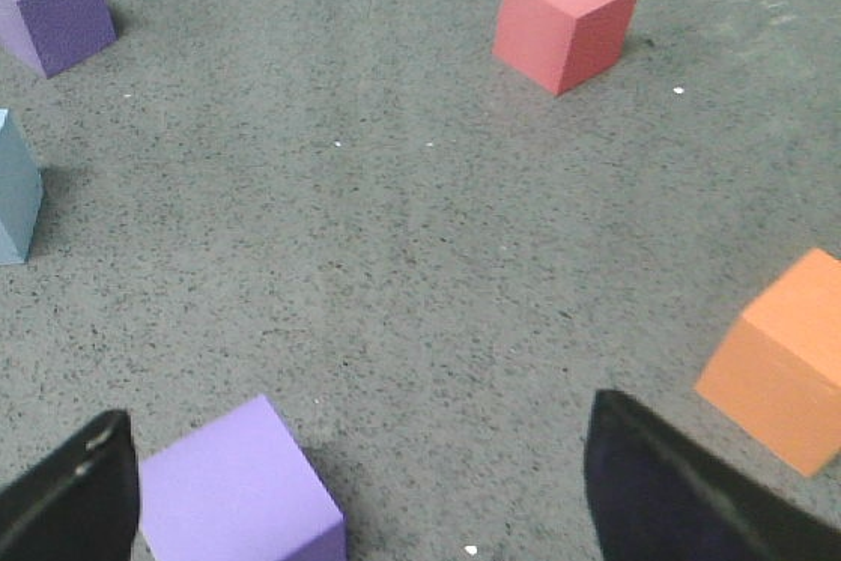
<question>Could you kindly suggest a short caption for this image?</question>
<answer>Colourful blocks scattered across a speckled grey floor.</answer>
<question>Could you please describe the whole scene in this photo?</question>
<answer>Several plain coloured blocks are spread out on a grey, speckled surface, with most of them near the edges of the view. Two are purple, and the others are light blue, red and orange. Two dark, blurry gripper fingers reach in from the bottom corners.</answer>
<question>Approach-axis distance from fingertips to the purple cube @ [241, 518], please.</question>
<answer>Approximately 11.1 centimetres.</answer>
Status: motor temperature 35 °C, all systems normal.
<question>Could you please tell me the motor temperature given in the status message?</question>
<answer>35 °C</answer>
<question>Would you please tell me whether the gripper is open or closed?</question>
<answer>The gripper is open, with its two fingers apart.</answer>
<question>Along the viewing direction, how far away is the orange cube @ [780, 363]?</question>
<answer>Approximately 30.6 centimetres.</answer>
